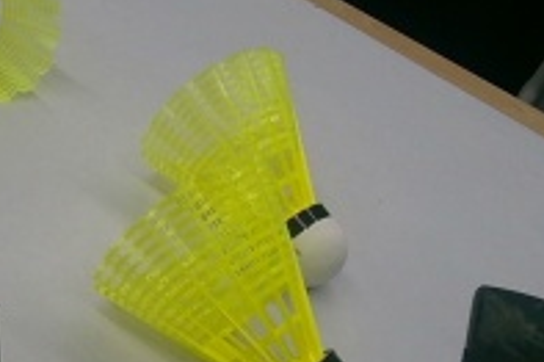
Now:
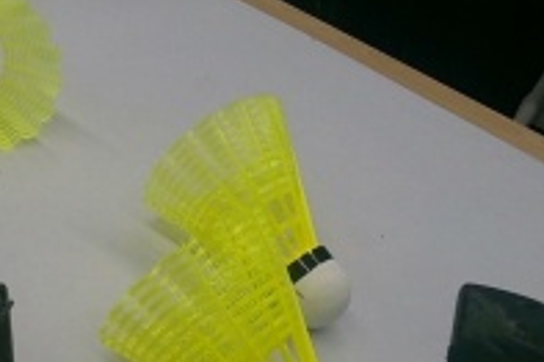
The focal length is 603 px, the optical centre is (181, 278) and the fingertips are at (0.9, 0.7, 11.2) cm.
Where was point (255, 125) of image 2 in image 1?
[256, 77]
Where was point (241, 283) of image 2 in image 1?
[239, 228]
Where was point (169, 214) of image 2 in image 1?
[167, 168]
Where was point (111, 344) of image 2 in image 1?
[105, 291]
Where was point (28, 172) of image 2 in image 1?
[25, 125]
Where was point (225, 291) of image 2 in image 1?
[222, 236]
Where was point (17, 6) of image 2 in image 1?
out of view
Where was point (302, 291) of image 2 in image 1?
[299, 247]
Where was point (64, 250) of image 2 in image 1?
[60, 202]
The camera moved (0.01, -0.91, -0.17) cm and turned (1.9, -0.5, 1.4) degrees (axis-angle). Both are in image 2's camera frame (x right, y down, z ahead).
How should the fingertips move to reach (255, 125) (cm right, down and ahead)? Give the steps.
Match in image 1: (256, 77)
Lens distortion: small
Corrected for the turn = (256, 77) rotated by (-1.9, 0.5, -1.4) degrees = (256, 97)
Parallax in y = 97 - 125 = -28 px
Pixels from centre = 97 - 278 = -181 px
Depth = (focal length * move down - pixels from centre * move ahead) / parallax = (603 * (-0.91) - (-181) * (-0.17)) / (-28) = (-548.73 - 30.77) / (-28) = -579.5 / (-28) = 20.7 cm
Right of the camera = (x - centre x) * depth / focal length = (255 - 181) * 20.7 / 603 = 2.5 cm
Down from the camera = (y - centre y) * depth / focal length = (125 - 278) * 20.7 / 603 = -5.3 cm
From the fingertips = (right, down, depth) - fingertips = (2.5, -5.3, 20.7) - (0.9, 0.7, 11.2) = (1.6, -6.0, 9.5) cm
If I closed now, would that point be between the fingertips? no
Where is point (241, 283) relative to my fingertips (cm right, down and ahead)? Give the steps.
Match in image 1: (239, 228)
Lens distortion: small
Corrected for the turn = (239, 228) rotated by (-1.9, 0.5, -1.4) degrees = (243, 247)
Parallax in y = 247 - 283 = -36 px
Pixels from centre = 247 - 278 = -31 px
Depth = (focal length * move down - pixels from centre * move ahead) / parallax = (603 * (-0.91) - (-31) * (-0.17)) / (-36) = (-548.73 - 5.27) / (-36) = -554 / (-36) = 15.4 cm
Right of the camera = (x - centre x) * depth / focal length = (241 - 181) * 15.4 / 603 = 1.5 cm
Down from the camera = (y - centre y) * depth / focal length = (283 - 278) * 15.4 / 603 = 0.1 cm
From the fingertips = (right, down, depth) - fingertips = (1.5, 0.1, 15.4) - (0.9, 0.7, 11.2) = (0.6, -0.6, 4.2) cm
If I closed now, would that point be between the fingertips? no
